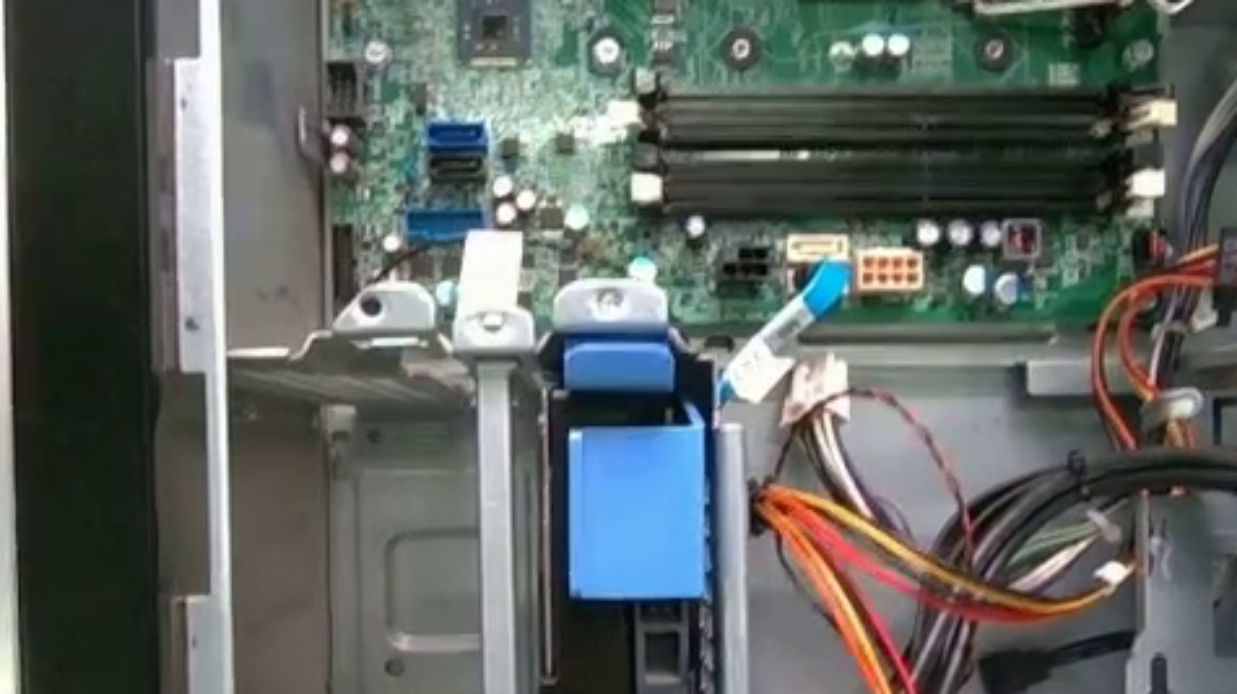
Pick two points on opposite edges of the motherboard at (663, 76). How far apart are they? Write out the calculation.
True span ≈ 24.0 cm
Edge pixels: (328, 76), (1155, 76)
Span in pixels = 1155 - 328 = 827 px
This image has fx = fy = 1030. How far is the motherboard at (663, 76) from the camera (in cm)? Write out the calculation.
Distance from the camera = focal length × true span / span in pixels = 1030 × 24.0 / 827 = 29.9 cm
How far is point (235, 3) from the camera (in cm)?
22.8
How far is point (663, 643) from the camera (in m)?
0.163
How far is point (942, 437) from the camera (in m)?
0.311
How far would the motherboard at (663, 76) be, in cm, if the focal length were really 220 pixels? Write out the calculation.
Distance from the camera = focal length × true span / span in pixels = 220 × 24.0 / 827 = 6.4 cm
